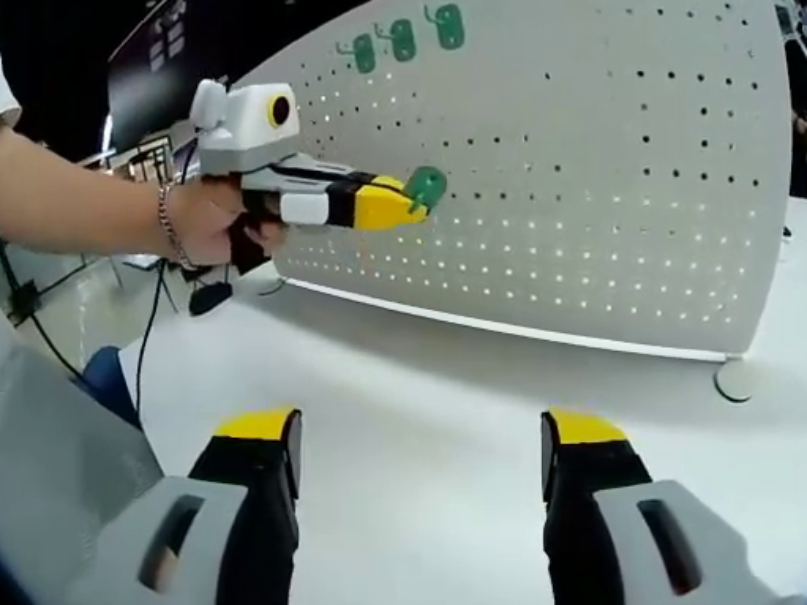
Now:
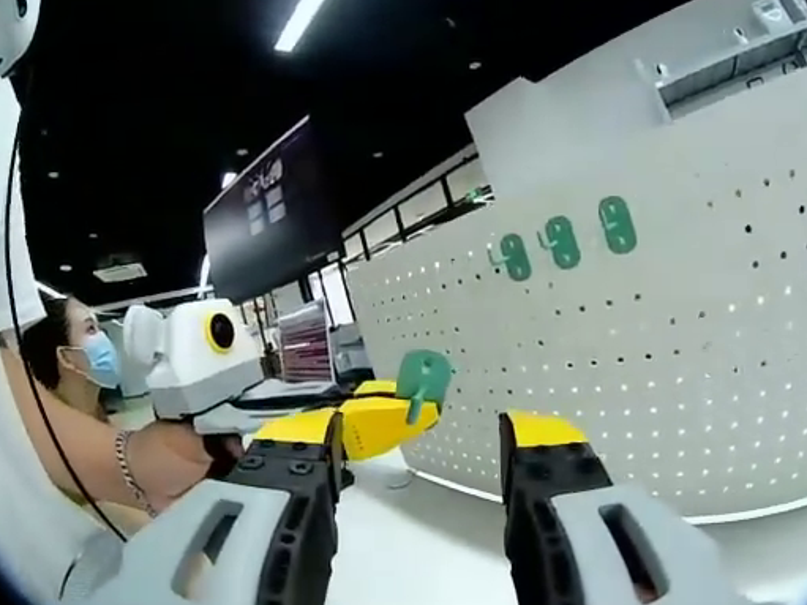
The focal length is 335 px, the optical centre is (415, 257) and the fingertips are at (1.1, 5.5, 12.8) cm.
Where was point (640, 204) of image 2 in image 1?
[477, 10]
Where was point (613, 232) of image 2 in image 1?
[445, 32]
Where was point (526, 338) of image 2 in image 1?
[372, 123]
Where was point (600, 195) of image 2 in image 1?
[439, 3]
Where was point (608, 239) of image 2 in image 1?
[440, 37]
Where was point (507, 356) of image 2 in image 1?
[357, 141]
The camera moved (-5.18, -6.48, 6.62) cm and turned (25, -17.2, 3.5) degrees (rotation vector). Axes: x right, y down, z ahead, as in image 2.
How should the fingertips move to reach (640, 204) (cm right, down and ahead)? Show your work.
Match in image 1: (477, 10)
Lens distortion: too large to triangulate
Estimated depth: about 20.9 cm
Right of the camera: about 17.0 cm
Down from the camera: about -4.0 cm
From the fingertips = (right, down, depth) - fingertips = (17.0, -4.0, 20.9) - (1.1, 5.5, 12.8) = (15.9, -9.5, 8.1) cm
Between the fingers? no
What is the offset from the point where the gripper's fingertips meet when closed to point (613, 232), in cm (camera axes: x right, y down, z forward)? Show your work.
Match in image 1: (445, 32)
Lens distortion: too large to triangulate
Estimated depth: about 22.9 cm
Right of the camera: about 15.5 cm
Down from the camera: about -1.9 cm
From the fingertips = (right, down, depth) - fingertips = (15.5, -1.9, 22.9) - (1.1, 5.5, 12.8) = (14.4, -7.4, 10.1) cm
Between the fingers? no
